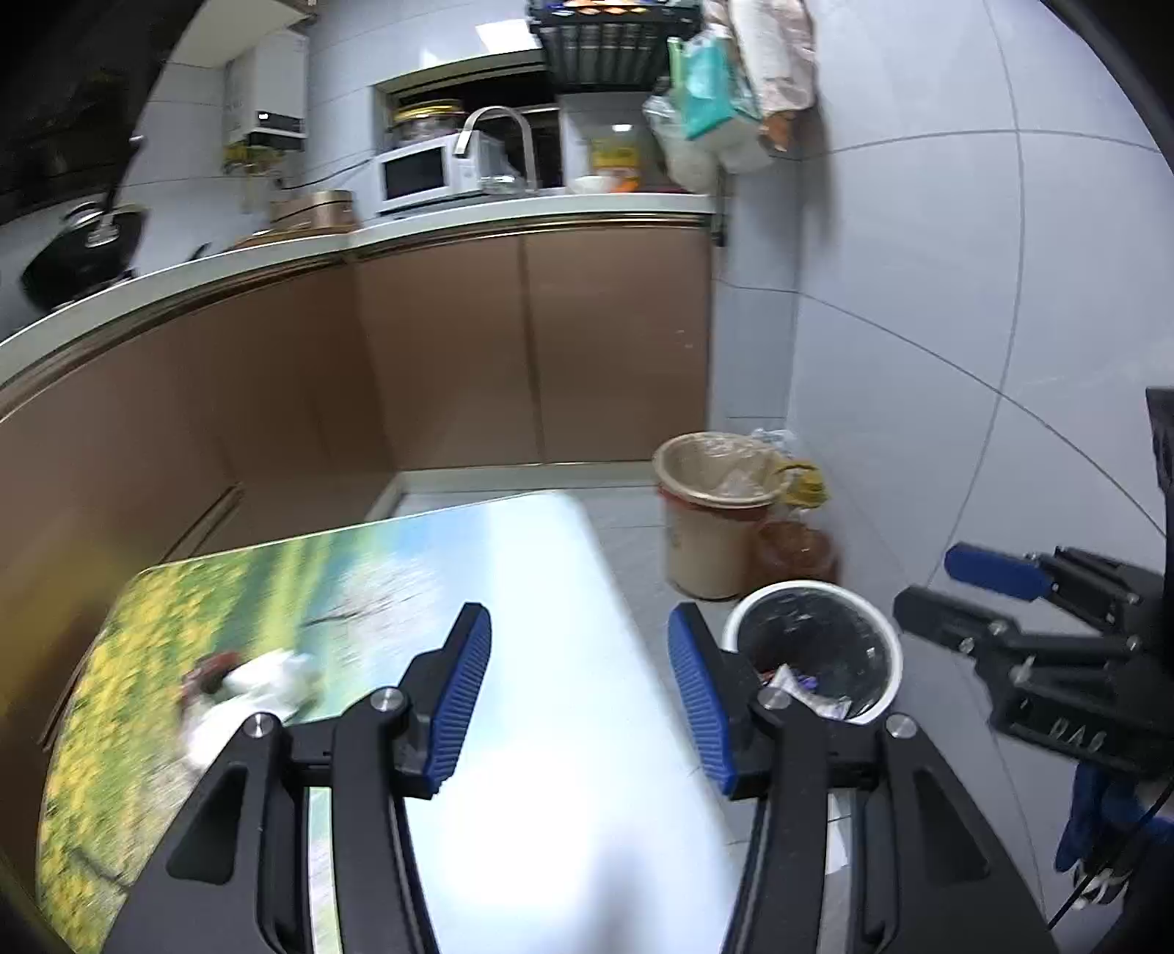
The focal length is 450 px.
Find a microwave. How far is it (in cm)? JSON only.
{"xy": [417, 173], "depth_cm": 124.5}
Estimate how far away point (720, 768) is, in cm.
6.8
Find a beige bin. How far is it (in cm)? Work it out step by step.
Pixel: (719, 481)
Endpoints: (719, 432), (719, 599)
Apparent size = 599 - 432 = 167 px
Actual size ≈ 35.9 cm
Distance from the camera = focal length * actual size / apparent size = 450 * 35.9 / 167 = 96.7 cm
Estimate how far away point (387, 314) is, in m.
1.04
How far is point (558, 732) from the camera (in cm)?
24.3
